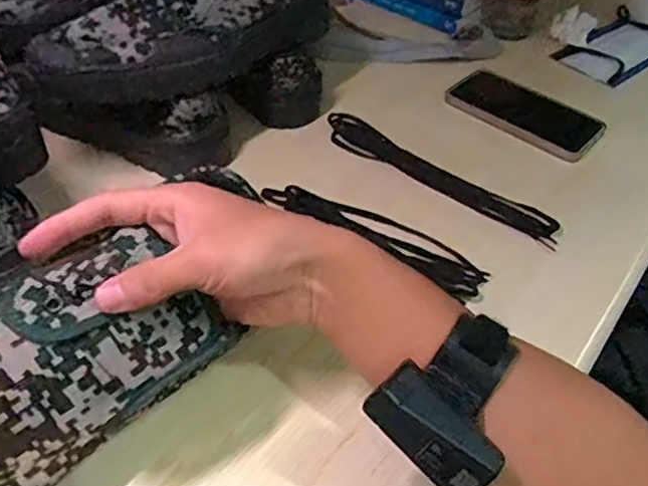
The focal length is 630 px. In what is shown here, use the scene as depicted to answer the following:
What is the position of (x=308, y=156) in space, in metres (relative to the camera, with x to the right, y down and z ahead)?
(-0.011, -0.079, 0.575)

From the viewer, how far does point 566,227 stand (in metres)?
0.507

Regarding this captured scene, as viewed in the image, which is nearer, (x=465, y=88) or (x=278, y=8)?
(x=278, y=8)

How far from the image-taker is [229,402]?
0.398 metres

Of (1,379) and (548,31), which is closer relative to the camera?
(1,379)

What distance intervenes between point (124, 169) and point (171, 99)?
3.60 inches

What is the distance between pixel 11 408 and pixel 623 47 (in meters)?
0.822

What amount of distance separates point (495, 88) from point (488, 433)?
1.475 feet

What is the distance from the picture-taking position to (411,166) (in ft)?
1.853

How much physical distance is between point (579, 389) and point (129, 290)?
241 mm

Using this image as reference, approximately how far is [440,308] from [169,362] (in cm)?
15.0

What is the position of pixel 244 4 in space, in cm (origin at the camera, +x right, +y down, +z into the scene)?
(-6.1, -19.3, 51.9)

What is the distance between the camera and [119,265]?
349mm

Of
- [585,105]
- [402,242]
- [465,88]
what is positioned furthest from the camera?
[585,105]

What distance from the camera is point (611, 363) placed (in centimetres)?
60.1

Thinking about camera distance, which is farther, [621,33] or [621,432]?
[621,33]

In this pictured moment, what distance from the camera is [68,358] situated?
33.1cm

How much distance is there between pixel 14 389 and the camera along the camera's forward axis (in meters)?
0.323

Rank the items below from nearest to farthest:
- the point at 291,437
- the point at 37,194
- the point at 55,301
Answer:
the point at 55,301
the point at 291,437
the point at 37,194

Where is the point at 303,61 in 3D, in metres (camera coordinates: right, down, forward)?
(-0.016, -0.167, 0.581)

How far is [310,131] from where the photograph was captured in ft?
1.963

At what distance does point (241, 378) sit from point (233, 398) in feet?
0.048

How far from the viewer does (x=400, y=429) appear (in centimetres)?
29.7
